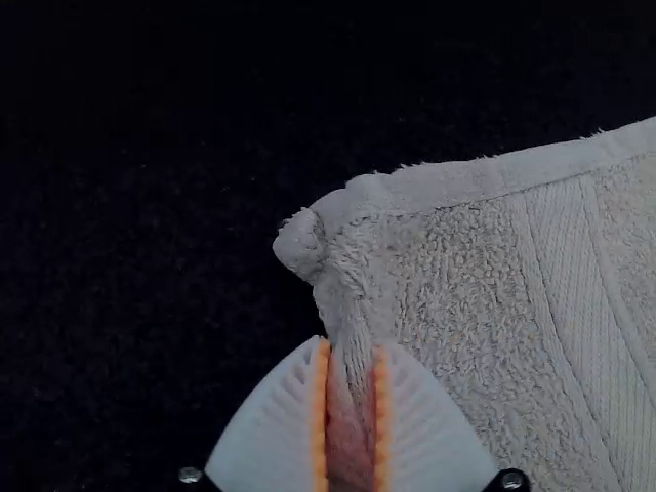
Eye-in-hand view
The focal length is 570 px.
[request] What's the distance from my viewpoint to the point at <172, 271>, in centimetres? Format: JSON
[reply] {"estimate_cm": 11.7}
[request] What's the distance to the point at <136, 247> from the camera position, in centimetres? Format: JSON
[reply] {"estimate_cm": 11.8}
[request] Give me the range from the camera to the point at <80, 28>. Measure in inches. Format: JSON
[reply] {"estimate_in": 5.7}
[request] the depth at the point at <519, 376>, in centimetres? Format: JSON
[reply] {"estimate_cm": 11.9}
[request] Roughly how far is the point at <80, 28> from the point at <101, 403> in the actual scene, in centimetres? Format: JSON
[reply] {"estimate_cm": 11.6}
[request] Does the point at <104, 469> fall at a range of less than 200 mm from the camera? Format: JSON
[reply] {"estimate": true}
